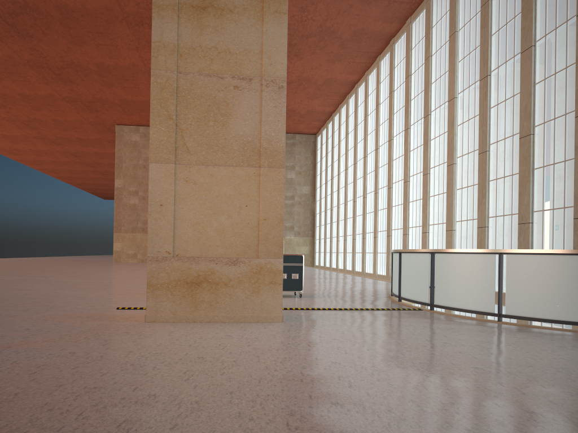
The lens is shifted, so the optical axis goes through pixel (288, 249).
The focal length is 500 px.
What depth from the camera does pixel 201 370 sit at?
6642mm

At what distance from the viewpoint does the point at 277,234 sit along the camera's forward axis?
11390 mm

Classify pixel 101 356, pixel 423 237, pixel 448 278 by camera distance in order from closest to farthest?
pixel 101 356, pixel 448 278, pixel 423 237

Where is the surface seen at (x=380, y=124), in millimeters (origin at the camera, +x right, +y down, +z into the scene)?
(7192, -9760, 39166)

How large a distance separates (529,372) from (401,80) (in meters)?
31.4

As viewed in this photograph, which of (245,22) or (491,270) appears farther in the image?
(491,270)

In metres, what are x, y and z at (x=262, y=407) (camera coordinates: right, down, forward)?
(-0.27, 1.62, 5.12)

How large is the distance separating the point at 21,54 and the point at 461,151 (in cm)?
3584

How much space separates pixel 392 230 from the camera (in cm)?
3609

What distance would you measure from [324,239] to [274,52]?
1913 inches

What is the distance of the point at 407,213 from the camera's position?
32.8 metres

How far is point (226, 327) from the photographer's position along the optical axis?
410 inches

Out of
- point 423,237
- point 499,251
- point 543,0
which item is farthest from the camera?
point 423,237

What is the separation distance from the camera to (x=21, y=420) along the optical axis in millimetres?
4604

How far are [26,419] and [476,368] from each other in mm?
5642

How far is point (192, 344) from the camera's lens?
8.52 meters

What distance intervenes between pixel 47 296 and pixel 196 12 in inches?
416

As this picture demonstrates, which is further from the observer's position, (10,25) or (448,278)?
(10,25)

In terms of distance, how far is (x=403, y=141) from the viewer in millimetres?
34218

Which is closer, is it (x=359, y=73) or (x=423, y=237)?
(x=423, y=237)

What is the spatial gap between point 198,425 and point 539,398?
381 cm

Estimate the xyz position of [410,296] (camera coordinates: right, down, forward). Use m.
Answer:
(3.77, 1.46, 15.50)

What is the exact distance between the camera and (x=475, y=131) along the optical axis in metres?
24.4
